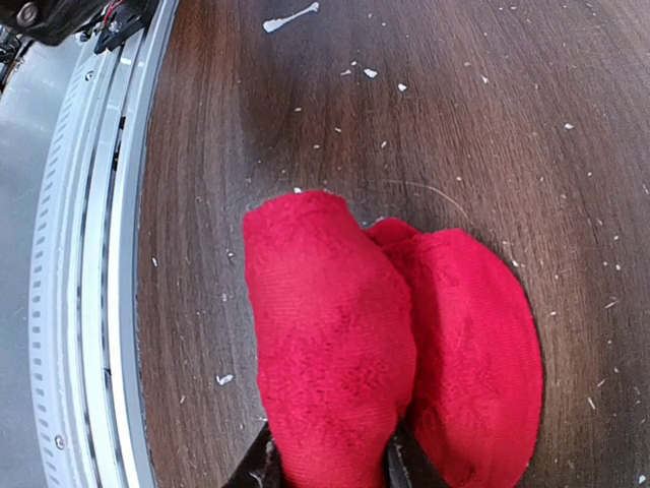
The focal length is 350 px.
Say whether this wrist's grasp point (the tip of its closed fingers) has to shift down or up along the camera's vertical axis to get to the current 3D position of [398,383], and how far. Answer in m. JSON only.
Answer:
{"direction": "up", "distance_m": 0.028}

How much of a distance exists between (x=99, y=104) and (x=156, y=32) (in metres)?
0.063

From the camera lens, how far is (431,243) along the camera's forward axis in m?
0.083

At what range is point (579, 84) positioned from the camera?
0.279ft

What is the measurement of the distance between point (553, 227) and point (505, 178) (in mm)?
20

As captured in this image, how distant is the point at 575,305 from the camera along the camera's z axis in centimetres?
7.7

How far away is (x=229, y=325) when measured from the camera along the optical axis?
117 mm

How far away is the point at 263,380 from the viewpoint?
6.4 cm

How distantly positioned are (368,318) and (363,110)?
0.079 metres

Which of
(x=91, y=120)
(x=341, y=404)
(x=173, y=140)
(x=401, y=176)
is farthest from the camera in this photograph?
(x=91, y=120)

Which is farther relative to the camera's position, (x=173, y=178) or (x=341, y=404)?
(x=173, y=178)

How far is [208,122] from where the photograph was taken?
0.460 feet

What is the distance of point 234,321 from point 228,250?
1.02 inches

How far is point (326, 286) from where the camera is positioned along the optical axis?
0.200 feet

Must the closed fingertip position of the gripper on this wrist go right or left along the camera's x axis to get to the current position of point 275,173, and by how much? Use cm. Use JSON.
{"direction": "left", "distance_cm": 2.1}

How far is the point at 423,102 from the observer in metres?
0.105

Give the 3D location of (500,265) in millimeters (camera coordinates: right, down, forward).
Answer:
(44, 6, 81)

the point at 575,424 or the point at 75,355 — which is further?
the point at 75,355

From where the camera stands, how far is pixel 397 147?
0.345 ft

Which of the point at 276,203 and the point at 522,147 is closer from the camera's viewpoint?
the point at 276,203

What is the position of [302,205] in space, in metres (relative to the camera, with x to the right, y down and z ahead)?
(-0.005, -0.007, 0.068)

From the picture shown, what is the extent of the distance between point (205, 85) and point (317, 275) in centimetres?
13.0

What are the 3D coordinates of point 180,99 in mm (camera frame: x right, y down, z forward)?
(-75, -72, 153)

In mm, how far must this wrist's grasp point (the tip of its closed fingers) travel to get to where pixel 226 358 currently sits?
46

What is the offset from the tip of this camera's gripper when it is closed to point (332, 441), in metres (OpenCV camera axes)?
(-0.001, -0.020, -0.038)

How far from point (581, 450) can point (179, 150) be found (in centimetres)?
18.9

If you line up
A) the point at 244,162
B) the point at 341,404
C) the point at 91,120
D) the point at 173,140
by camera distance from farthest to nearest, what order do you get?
the point at 91,120
the point at 173,140
the point at 244,162
the point at 341,404
